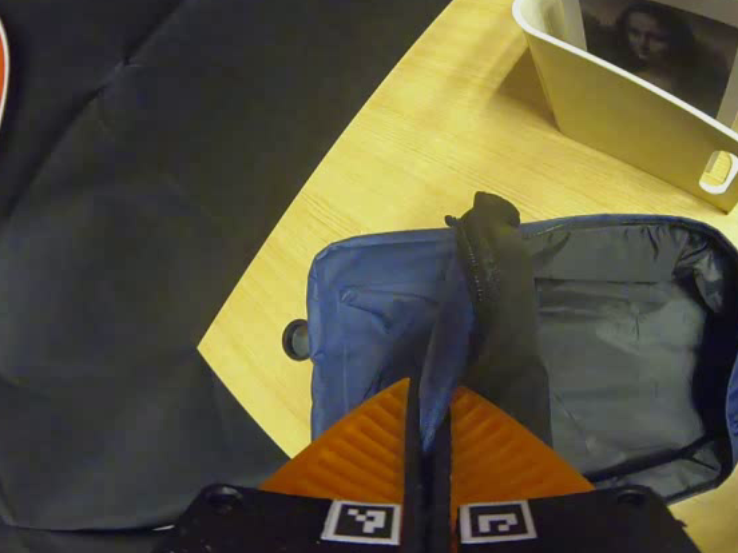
Need the closer of the surface at (296,490) and the surface at (127,390) to the camera. the surface at (296,490)
Need the closer of the surface at (270,187) and the surface at (277,87) to the camera. the surface at (277,87)
Need the closer of the surface at (286,346) and the surface at (409,438) to the camera. the surface at (409,438)
From the camera, how far is the surface at (231,311) (millimeters)? Roughly is fine. Spell it out. five hundred ninety-one millimetres
